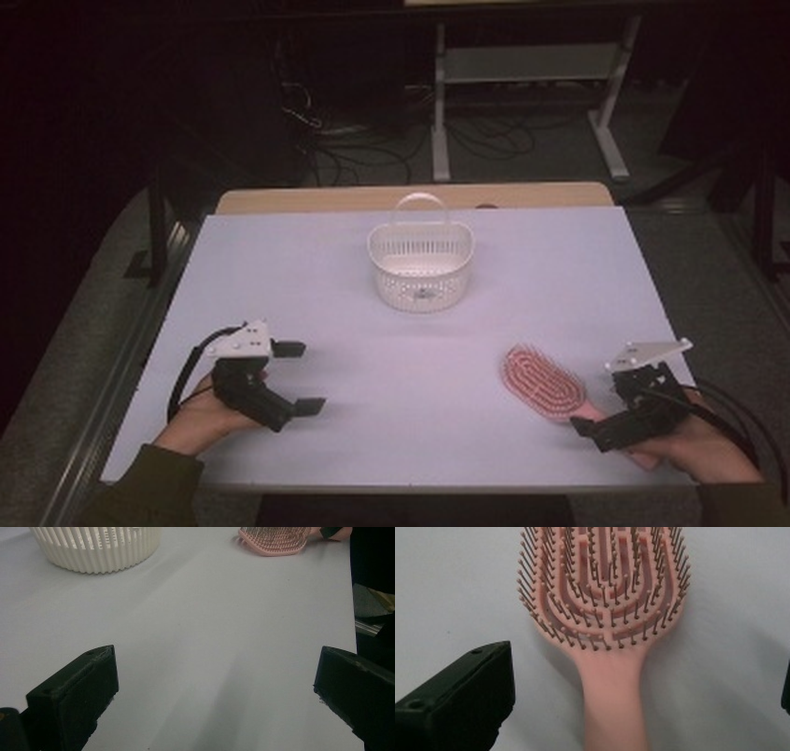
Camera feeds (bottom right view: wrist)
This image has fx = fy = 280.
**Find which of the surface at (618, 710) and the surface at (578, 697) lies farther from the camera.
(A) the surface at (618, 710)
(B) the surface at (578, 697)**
B

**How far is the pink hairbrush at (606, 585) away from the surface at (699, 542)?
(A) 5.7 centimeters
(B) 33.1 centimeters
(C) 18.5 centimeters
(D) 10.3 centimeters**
A

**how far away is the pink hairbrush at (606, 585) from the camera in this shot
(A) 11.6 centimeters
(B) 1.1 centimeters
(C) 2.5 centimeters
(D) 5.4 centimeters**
A

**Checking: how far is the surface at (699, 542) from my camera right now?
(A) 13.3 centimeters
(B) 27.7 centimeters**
A

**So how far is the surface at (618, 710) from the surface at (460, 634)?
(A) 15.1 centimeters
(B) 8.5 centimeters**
B

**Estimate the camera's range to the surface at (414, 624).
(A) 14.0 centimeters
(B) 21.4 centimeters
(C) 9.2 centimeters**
A

